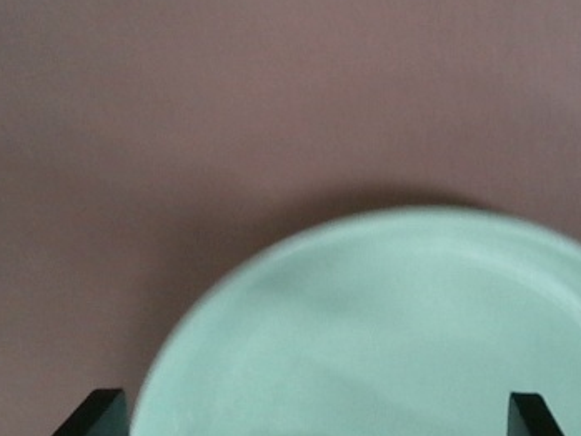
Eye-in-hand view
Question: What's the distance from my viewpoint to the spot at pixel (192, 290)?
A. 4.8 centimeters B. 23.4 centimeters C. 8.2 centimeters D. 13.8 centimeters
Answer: B.

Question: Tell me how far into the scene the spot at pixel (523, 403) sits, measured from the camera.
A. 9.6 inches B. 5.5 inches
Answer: B.

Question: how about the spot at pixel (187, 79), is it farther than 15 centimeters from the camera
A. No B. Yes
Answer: B.

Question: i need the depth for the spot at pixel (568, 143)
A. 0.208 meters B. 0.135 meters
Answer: A.

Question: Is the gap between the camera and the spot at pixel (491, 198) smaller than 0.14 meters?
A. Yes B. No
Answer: B.

